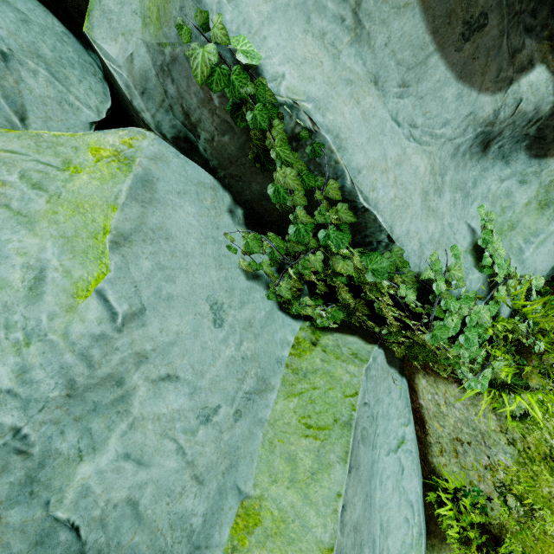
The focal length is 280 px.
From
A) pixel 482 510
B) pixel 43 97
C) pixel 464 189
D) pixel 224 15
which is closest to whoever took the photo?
pixel 224 15

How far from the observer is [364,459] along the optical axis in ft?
8.66

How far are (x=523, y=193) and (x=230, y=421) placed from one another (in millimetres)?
3531

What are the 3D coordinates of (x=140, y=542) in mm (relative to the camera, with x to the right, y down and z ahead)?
(-796, 1550, 1618)

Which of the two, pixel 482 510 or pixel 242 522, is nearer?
pixel 242 522

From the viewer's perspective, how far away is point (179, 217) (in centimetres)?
214

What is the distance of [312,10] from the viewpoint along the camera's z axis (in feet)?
5.46

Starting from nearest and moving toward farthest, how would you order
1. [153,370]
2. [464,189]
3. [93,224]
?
[93,224] < [153,370] < [464,189]

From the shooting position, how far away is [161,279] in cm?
197

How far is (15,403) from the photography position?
4.98 feet

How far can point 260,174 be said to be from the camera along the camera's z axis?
221 centimetres

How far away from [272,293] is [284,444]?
1.33 meters

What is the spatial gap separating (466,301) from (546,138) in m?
1.73

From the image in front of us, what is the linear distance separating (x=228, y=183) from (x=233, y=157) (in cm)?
33

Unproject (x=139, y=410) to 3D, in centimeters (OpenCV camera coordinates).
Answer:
(-90, 88, 182)

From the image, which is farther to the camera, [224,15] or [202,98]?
[202,98]

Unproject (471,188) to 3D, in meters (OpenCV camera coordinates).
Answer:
(1.92, -0.88, 2.73)

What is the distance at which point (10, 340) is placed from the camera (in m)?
1.59

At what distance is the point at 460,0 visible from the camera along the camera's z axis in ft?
6.06

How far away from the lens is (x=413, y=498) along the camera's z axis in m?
3.06

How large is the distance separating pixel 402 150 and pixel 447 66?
0.65 metres

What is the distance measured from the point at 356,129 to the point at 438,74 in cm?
87

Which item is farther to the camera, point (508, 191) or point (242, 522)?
point (508, 191)
